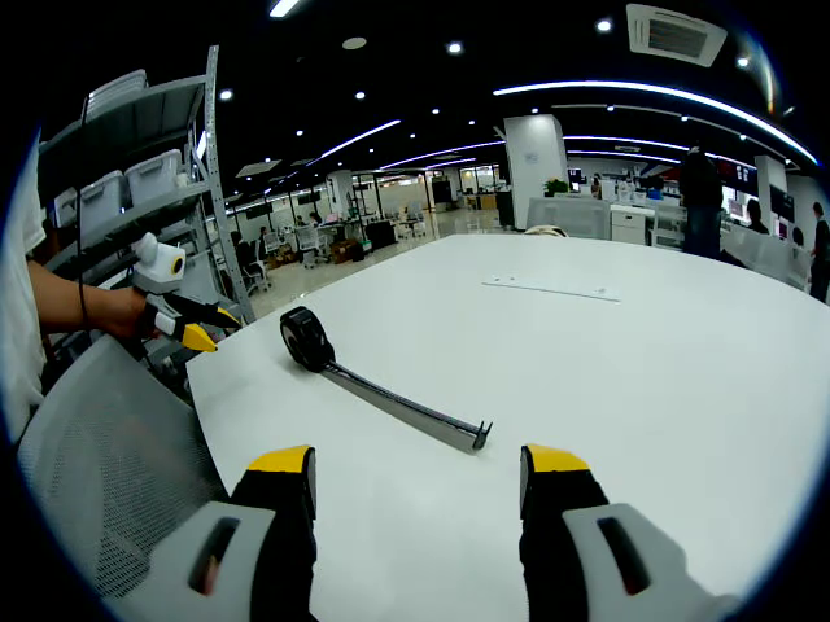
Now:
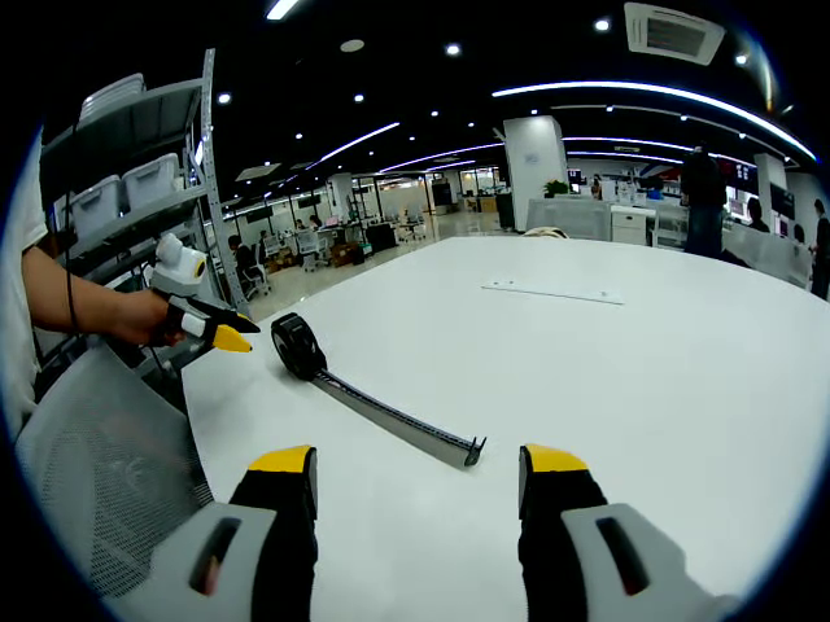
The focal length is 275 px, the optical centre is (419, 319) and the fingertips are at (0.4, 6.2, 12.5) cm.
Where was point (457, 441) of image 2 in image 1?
[464, 427]
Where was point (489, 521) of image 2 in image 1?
[490, 518]
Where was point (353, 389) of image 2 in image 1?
[362, 379]
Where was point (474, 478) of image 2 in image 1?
[480, 462]
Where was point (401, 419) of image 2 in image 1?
[408, 407]
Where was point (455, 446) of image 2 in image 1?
[463, 430]
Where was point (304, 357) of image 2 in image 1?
[312, 349]
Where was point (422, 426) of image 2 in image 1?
[429, 414]
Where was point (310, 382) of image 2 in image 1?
[319, 374]
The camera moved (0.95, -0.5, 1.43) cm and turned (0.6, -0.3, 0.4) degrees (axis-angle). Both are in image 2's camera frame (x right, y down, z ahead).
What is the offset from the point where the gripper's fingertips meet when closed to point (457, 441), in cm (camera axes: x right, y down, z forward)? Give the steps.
Match in image 1: (464, 427)
Lens distortion: too large to triangulate
Estimated depth ≈ 20.9 cm
Right of the camera ≈ 3.1 cm
Down from the camera ≈ 10.1 cm
Offset = (right, down, depth) − fingertips = (3.1, 10.1, 20.9) − (0.4, 6.2, 12.5) = (2.7, 3.9, 8.4) cm
Would closing now pinch that exact spot? no
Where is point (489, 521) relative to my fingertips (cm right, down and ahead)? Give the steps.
Match in image 1: (490, 518)
Lens distortion: too large to triangulate
Estimated depth ≈ 14.8 cm
Right of the camera ≈ 4.8 cm
Down from the camera ≈ 14.0 cm
Offset = (right, down, depth) − fingertips = (4.8, 14.0, 14.8) − (0.4, 6.2, 12.5) = (4.4, 7.8, 2.3) cm
Would closing now pinch that exact spot? no
